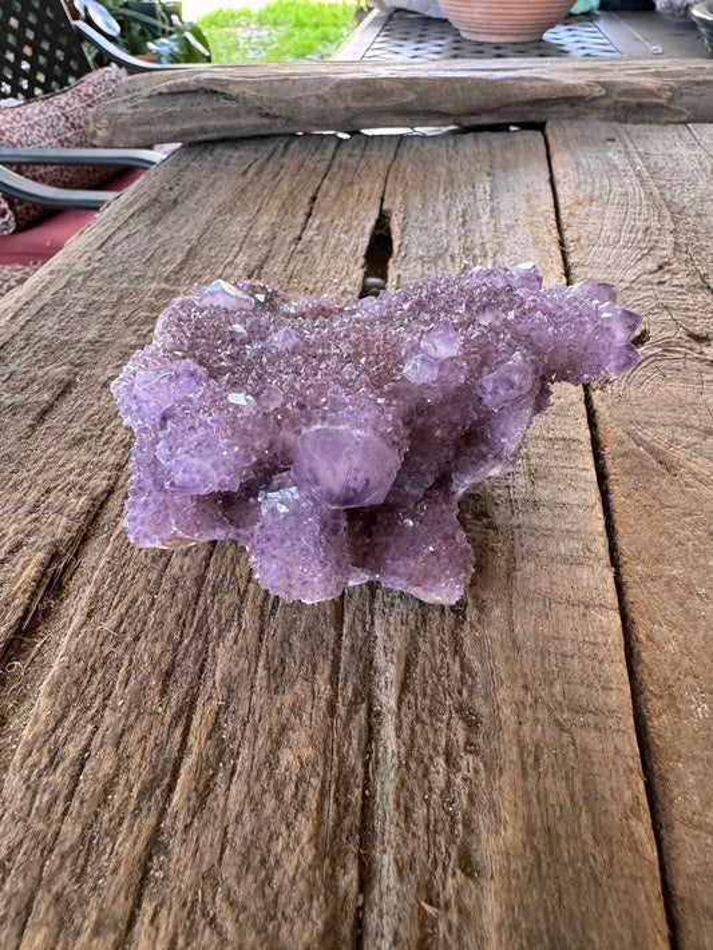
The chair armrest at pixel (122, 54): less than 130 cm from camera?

nope

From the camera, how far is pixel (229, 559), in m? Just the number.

1.202

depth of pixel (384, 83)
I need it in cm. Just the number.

200.4

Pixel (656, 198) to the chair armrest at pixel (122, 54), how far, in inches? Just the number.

59.0

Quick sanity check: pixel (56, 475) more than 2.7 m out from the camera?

nope

